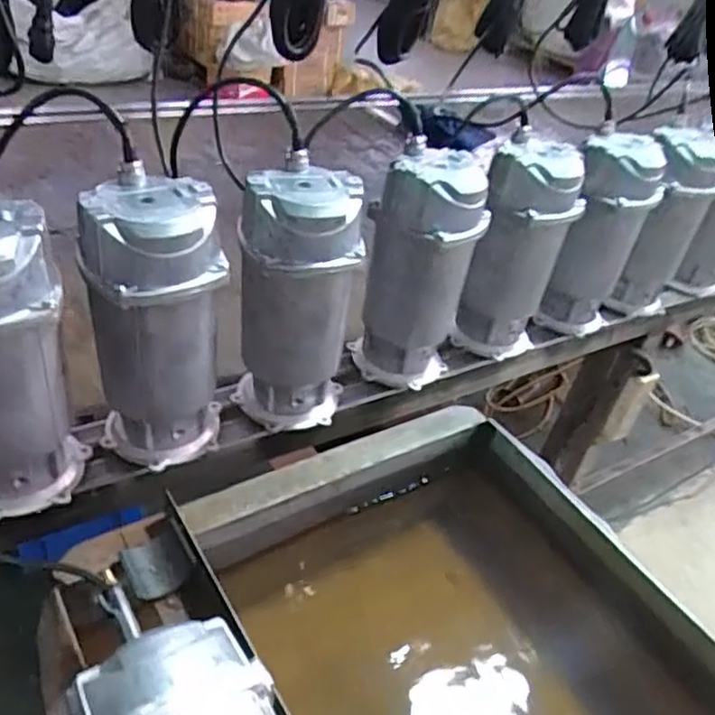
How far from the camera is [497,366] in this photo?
40.48 inches

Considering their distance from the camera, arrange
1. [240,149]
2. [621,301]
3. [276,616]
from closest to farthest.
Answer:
1. [276,616]
2. [621,301]
3. [240,149]

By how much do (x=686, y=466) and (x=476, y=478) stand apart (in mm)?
1305

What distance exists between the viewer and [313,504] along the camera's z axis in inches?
31.09

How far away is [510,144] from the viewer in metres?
0.90

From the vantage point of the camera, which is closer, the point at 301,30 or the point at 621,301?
the point at 301,30

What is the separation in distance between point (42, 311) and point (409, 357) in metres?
0.51

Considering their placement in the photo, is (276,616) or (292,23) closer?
(276,616)

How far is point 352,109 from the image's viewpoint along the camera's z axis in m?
1.78

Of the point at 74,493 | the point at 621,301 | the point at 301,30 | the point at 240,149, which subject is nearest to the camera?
the point at 74,493

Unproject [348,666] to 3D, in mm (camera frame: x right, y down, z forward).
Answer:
(-11, 344, 752)

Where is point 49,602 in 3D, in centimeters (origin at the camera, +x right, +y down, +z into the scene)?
(-28.3, 22.5, 62.1)

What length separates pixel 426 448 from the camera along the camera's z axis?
0.88 m

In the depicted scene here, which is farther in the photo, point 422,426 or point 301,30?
point 301,30

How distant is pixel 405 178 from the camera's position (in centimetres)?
78.2

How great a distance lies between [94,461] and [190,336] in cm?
20.7

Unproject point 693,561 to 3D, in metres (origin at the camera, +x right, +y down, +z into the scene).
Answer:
(0.925, 0.560, 1.859)

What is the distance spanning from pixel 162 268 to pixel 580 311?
724 millimetres

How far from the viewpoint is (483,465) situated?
916 mm

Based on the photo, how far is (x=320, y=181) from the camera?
72.4 cm

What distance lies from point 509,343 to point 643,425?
149.9 centimetres

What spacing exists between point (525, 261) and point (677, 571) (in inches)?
52.05

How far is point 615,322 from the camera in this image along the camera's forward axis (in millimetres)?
1154
